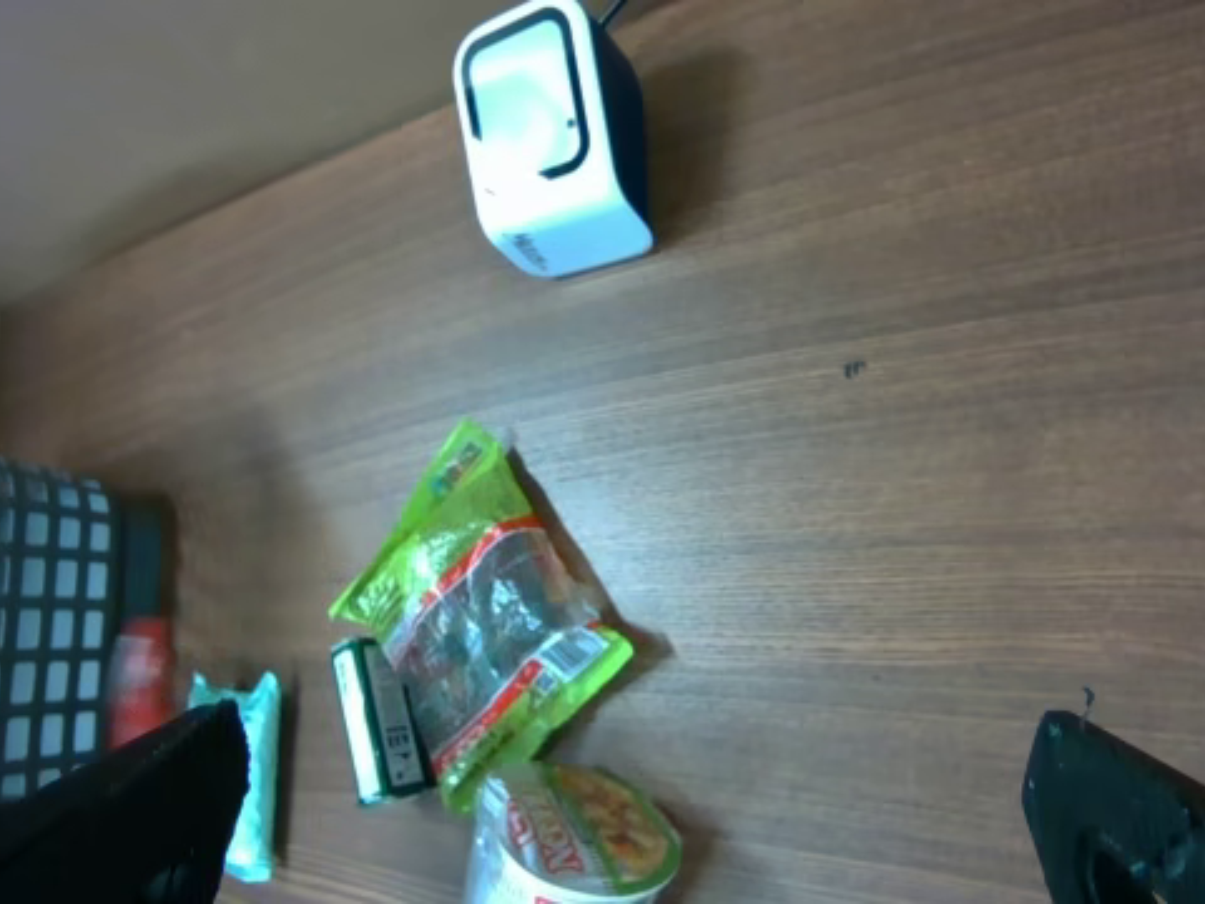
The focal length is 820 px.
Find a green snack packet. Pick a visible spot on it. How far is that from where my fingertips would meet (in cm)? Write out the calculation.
Where the fingertips would meet: pixel (633, 749), depth ≈ 9.5 cm
Green snack packet: pixel (473, 606), depth ≈ 43.8 cm
Forward = object depth - fingertip depth = 43.8 - 9.5 = 34.3 cm
Right of the fingertips ≈ -8.7 cm
Down from the fingertips ≈ 4.9 cm
Straight-line distance = √(forward² + right² + down²) = √(34.3² + (-8.7)² + 4.9²) = 35.7 cm
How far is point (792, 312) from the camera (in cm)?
41.1
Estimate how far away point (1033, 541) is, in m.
0.336
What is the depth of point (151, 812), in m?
0.077
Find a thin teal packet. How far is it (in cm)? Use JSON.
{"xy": [249, 857], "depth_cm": 51.2}
